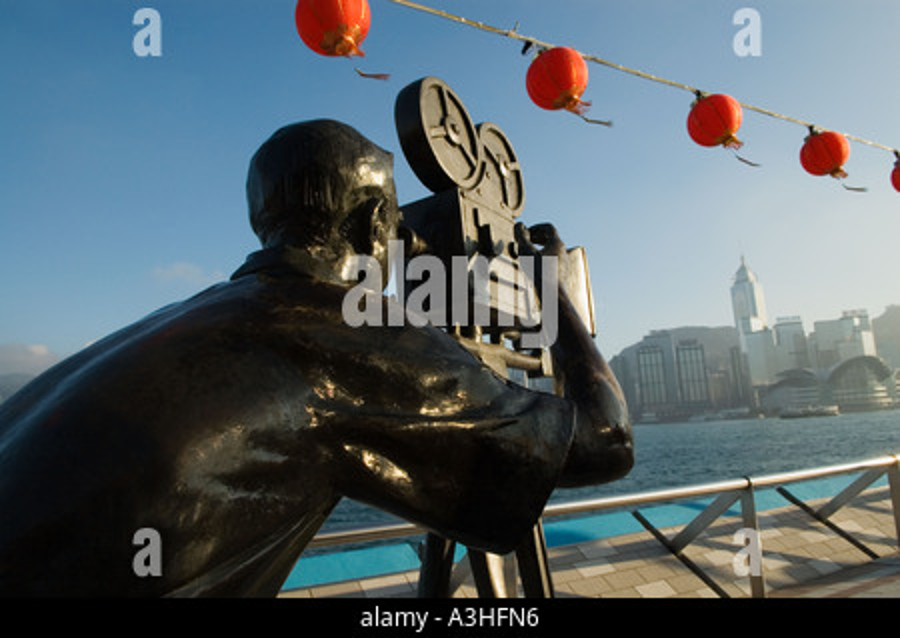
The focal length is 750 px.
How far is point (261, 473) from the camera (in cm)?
99.7
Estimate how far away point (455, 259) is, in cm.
162.6
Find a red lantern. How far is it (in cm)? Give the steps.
Pixel: (559, 81)
Opposite edges: (549, 51), (571, 111)
Span in pixels = sqrt((571 - 549)^2 + (111 - 51)^2) = 64 px
Real span ≈ 28.9 cm
Distance from the camera = focal length * real span / span in pixels = 750 * 28.9 / 64 = 338.7 cm
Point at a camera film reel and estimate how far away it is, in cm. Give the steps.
Pixel: (439, 137)
Opposite edges: (413, 83), (463, 189)
Span in pixels = sqrt((463 - 413)^2 + (189 - 83)^2) = 117 px
Real span ≈ 27.0 cm
Distance from the camera = focal length * real span / span in pixels = 750 * 27.0 / 117 = 173.1 cm
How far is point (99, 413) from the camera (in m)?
0.95
